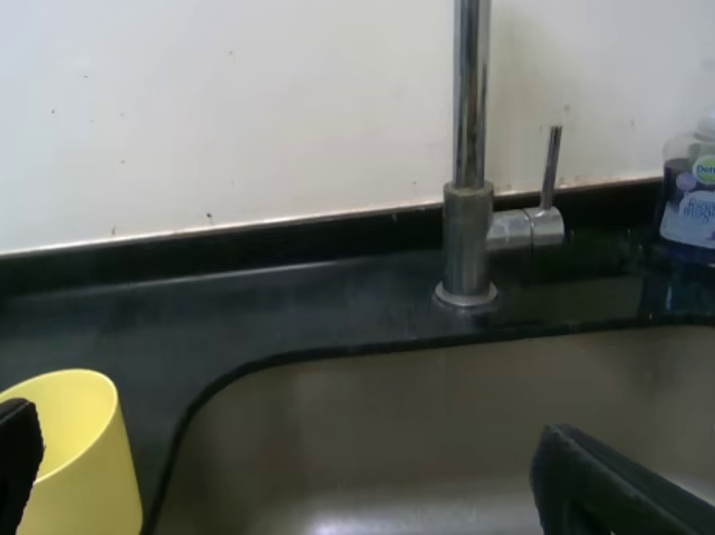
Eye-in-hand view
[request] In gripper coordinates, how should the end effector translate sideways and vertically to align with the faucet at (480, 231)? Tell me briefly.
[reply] Go 143 mm to the right and 88 mm down.
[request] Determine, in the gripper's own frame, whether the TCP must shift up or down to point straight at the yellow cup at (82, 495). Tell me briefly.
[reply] Move the gripper down.
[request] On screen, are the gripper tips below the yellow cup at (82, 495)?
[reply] No.
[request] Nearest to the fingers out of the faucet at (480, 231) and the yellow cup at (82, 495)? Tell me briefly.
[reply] My pick is the yellow cup.
